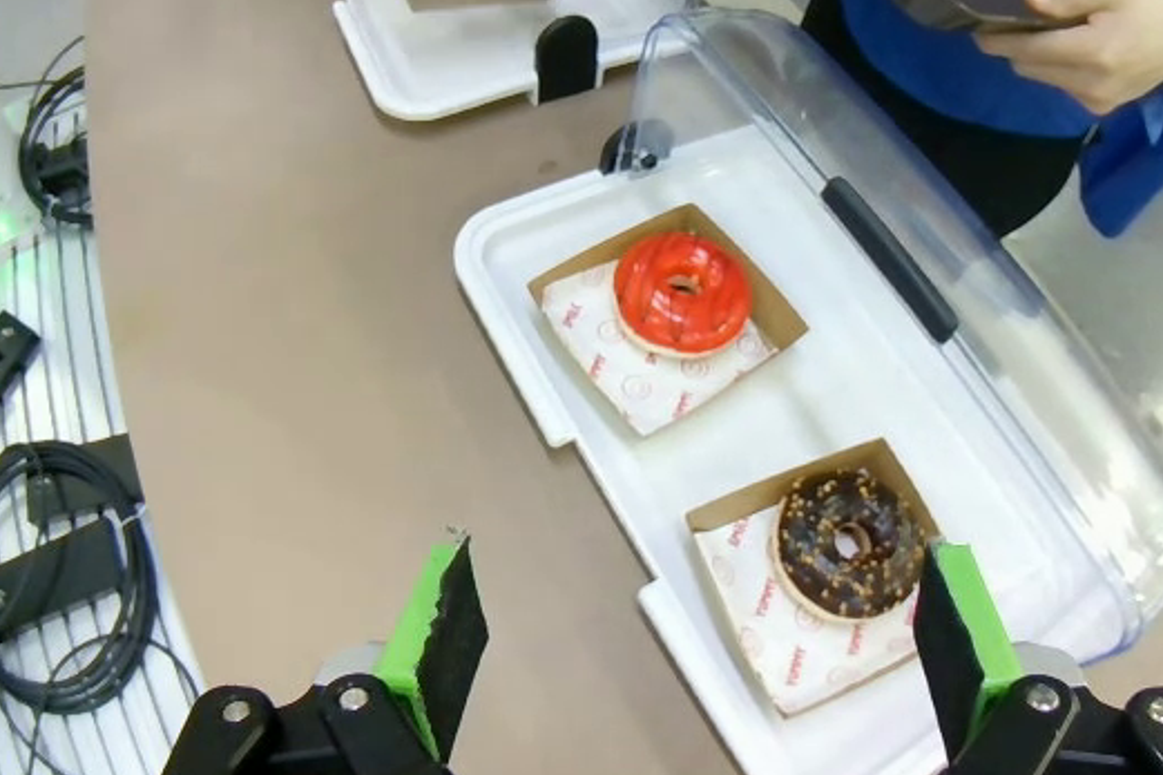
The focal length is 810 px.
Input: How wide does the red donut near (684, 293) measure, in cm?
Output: Around 8.9 cm across.
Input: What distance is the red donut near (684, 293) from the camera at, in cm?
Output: 52.3 cm, roughly.
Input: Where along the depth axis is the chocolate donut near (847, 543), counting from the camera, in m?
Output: Somewhere near 0.460 m.
